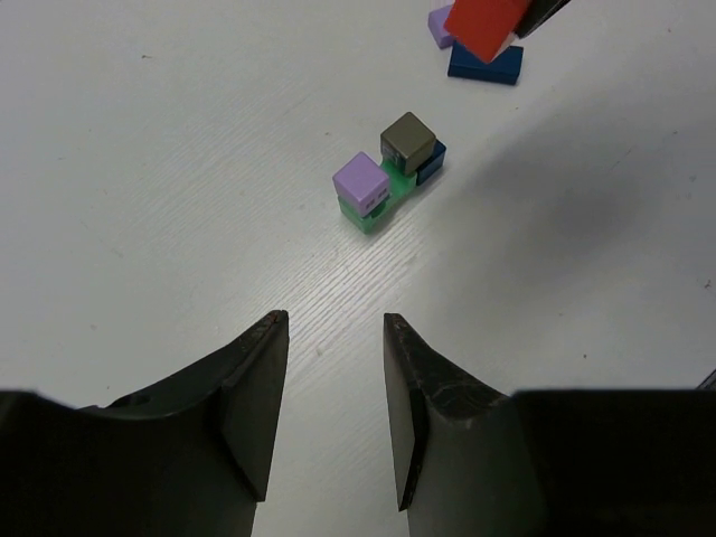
- where is the purple cube @ <360, 179> relative to the grey-brown cube @ <407, 140> in camera left/right, up/down, forward/back terms? (Unit: cm) Roughly is fine.
- left by 3cm; down by 3cm; back by 0cm
- I'm curious, is the grey-brown cube @ <407, 140> narrower than 7cm? Yes or no?
- yes
